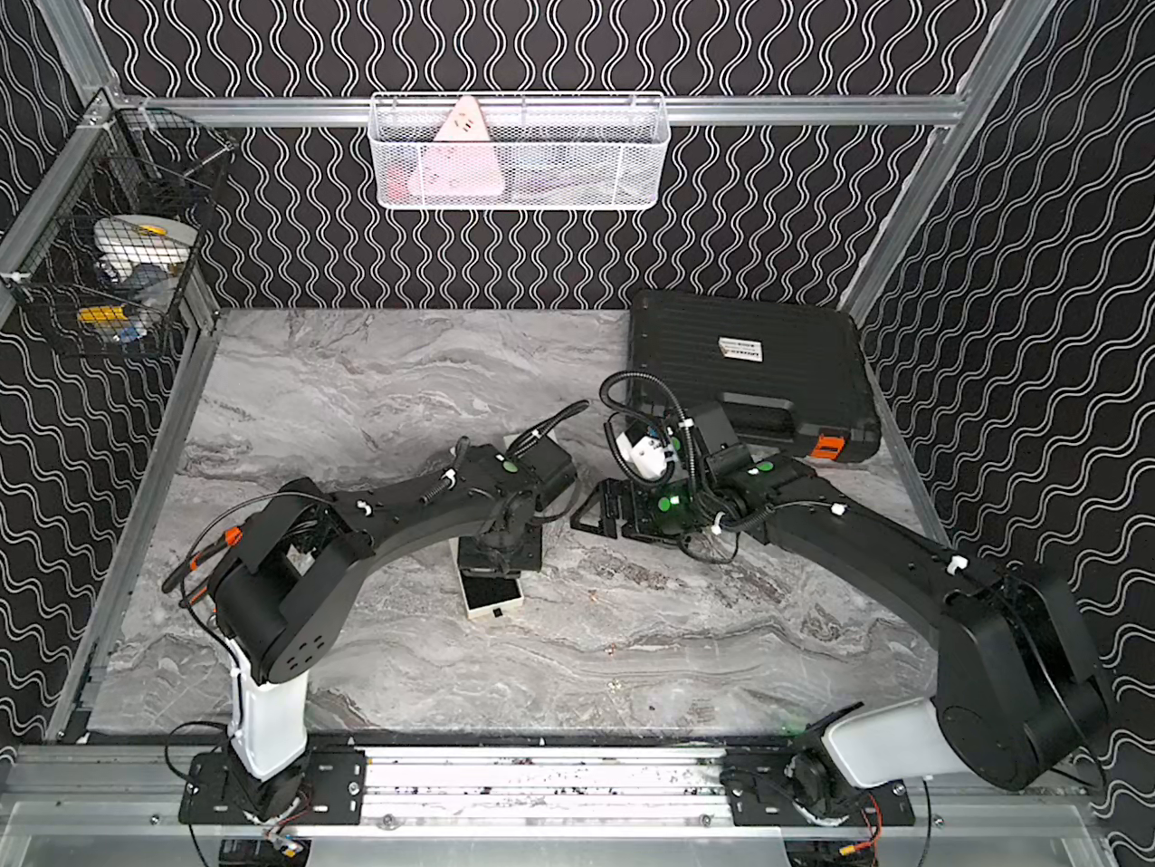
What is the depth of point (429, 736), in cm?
80.8
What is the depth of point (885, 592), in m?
0.518
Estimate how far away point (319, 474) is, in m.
1.022
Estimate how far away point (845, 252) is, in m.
1.170
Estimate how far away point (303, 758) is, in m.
0.660
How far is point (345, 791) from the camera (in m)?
0.750
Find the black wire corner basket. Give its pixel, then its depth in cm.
(144, 286), 86.3 cm
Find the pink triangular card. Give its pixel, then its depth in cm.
(462, 160), 87.9 cm
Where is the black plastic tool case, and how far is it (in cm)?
(805, 376), 105.1 cm
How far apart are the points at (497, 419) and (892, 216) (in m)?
0.723
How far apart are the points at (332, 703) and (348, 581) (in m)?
0.433
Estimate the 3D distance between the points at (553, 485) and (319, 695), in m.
0.395
